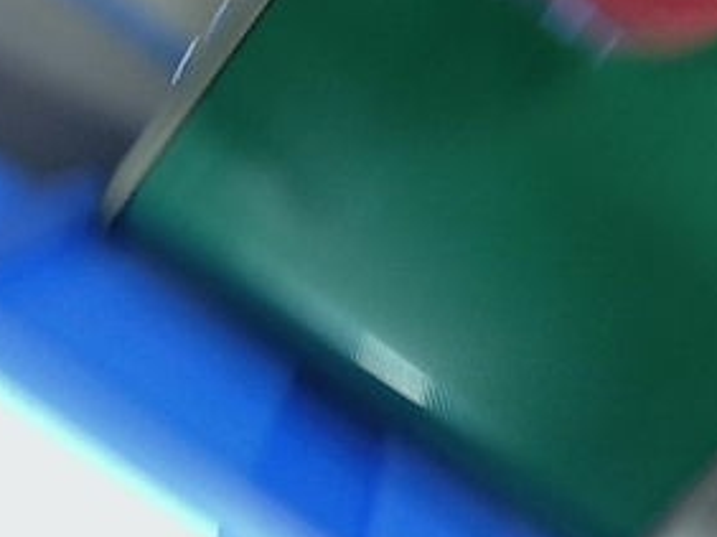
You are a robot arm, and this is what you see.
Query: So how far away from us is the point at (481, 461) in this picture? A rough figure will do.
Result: 27 centimetres
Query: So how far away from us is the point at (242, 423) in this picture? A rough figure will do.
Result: 26 centimetres
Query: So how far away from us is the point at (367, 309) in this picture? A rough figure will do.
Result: 27 centimetres
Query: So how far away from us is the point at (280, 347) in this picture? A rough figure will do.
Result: 27 centimetres
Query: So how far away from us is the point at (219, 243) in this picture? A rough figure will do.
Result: 27 centimetres
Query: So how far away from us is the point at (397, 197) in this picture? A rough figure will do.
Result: 26 centimetres
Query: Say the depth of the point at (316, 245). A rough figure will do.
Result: 26 centimetres
